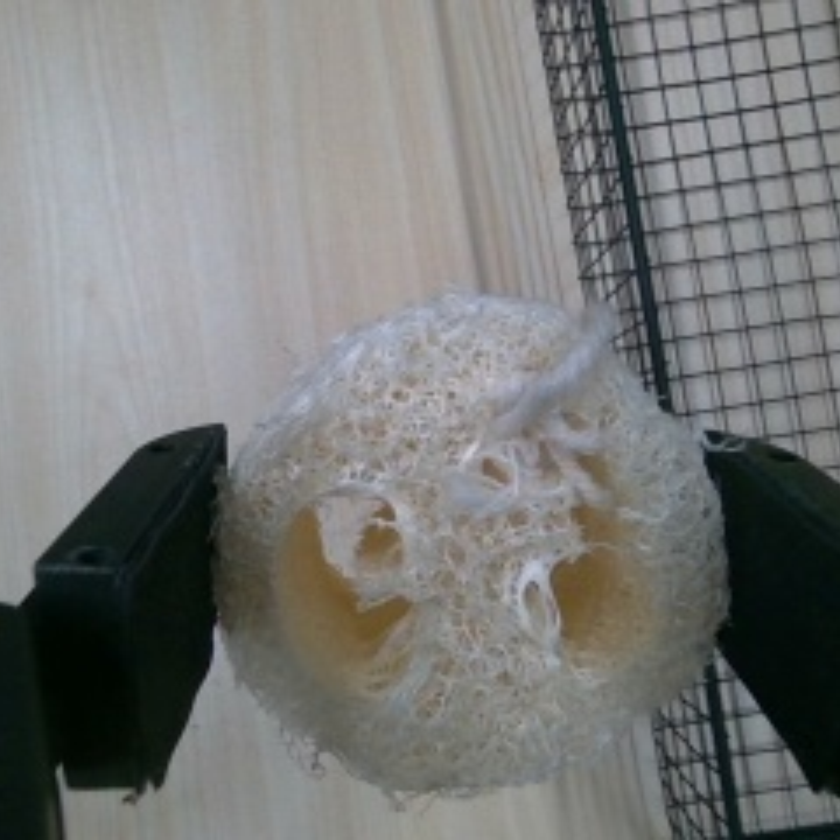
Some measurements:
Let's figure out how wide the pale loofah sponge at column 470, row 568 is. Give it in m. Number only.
0.051

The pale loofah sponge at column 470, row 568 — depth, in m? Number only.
0.074

